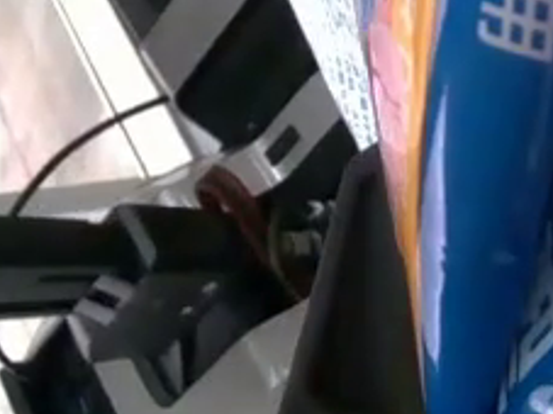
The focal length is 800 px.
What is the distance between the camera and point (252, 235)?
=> Maybe 440 millimetres.
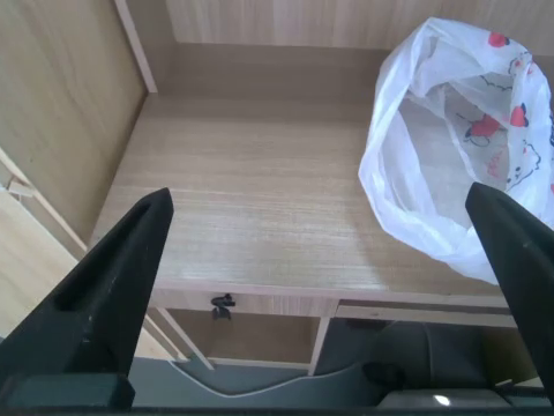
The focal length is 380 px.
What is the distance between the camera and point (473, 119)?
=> Maybe 566 millimetres.
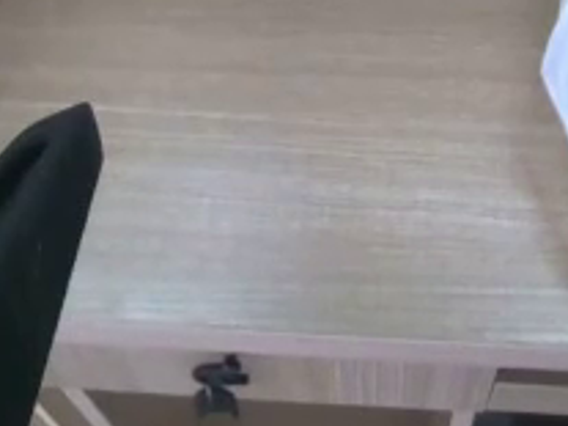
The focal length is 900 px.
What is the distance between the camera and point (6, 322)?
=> Maybe 100 millimetres.
